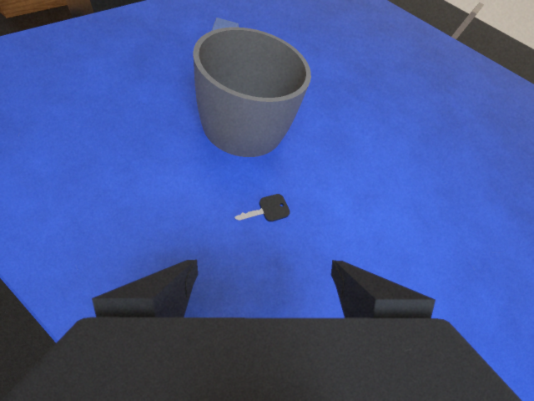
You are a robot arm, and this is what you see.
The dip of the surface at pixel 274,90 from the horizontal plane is 84°.
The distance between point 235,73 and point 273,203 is 15.8 cm.
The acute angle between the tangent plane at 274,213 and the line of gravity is 90°.
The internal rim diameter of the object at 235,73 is 9.8 cm.
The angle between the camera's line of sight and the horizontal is 58°.
